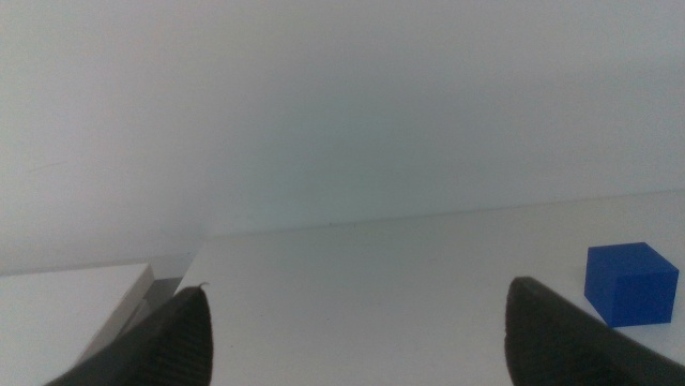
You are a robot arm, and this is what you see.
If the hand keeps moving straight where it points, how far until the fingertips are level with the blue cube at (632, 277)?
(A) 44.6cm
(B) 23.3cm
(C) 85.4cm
(B)
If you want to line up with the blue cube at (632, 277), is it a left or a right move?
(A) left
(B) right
(B)
